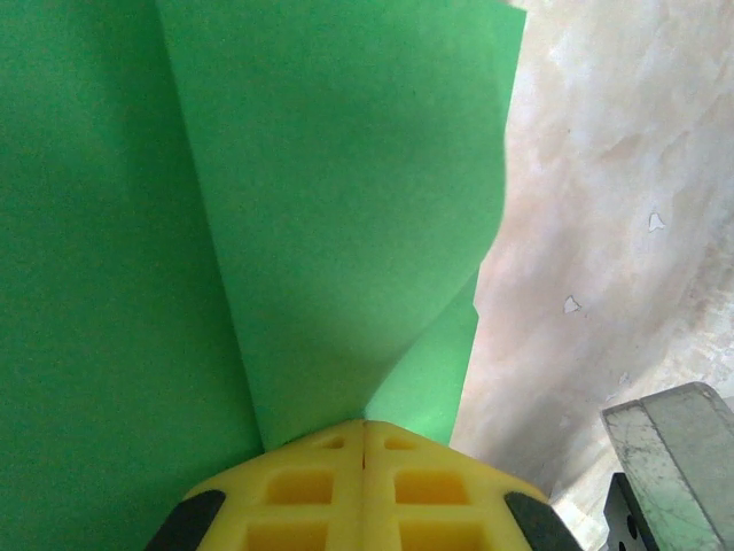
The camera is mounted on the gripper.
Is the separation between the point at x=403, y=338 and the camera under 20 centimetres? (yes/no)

Yes

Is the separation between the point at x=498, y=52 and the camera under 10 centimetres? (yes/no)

Yes

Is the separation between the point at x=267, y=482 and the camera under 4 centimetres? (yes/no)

No

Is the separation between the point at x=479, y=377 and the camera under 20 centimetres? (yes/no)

Yes

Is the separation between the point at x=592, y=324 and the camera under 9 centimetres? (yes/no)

No

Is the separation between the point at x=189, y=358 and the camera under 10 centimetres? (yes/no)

Yes

